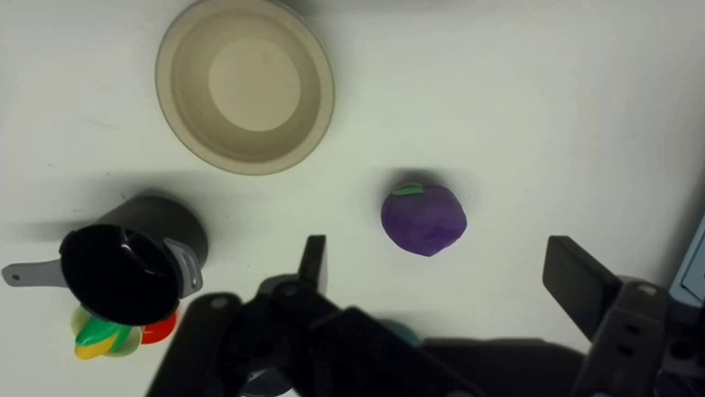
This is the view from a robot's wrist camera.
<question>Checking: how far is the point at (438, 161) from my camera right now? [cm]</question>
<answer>41.9cm.</answer>
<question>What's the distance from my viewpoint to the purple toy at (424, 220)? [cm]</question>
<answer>37.7cm.</answer>
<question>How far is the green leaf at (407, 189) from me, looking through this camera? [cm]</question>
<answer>39.8cm.</answer>
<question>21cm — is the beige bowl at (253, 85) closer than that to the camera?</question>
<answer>Nope.</answer>
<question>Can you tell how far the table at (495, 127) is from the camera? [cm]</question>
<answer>40.5cm.</answer>
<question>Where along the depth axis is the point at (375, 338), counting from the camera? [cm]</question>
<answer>8.8cm.</answer>
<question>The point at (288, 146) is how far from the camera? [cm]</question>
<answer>38.3cm.</answer>
